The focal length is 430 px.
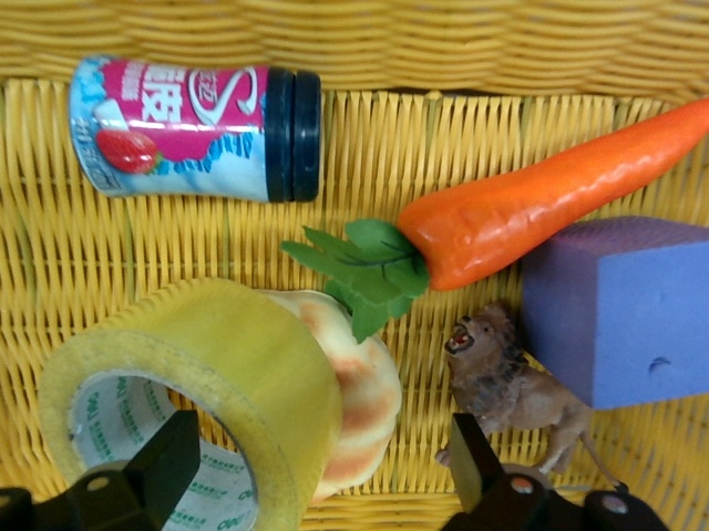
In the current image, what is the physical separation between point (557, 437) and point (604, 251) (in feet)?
0.350

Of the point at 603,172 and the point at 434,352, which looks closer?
the point at 603,172

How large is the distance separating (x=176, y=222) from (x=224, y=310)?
0.057m

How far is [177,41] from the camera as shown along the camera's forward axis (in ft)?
0.478

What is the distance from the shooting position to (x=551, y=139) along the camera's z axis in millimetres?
191

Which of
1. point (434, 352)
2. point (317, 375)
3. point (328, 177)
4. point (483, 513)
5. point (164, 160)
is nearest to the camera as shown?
point (483, 513)

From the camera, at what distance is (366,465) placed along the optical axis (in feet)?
0.652

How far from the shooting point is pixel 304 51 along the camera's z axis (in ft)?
0.506

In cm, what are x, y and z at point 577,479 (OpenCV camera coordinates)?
(12.7, 12.2, 24.4)

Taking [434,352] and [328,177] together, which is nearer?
[328,177]

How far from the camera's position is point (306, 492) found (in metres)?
0.153

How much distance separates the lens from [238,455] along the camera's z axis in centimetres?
21.5

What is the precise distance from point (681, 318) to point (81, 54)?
0.239 meters

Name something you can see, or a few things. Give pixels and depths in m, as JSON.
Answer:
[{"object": "orange carrot toy", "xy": [542, 210], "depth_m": 0.167}, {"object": "purple block", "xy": [622, 303], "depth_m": 0.155}, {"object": "pink-labelled bottle", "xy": [188, 132], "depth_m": 0.137}, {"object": "croissant toy", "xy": [361, 403], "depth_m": 0.186}]

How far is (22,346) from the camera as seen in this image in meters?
0.206

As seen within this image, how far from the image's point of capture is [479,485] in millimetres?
114

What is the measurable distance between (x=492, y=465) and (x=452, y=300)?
0.101 metres

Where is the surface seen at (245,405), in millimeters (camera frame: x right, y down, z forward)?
(-35, 43, 133)
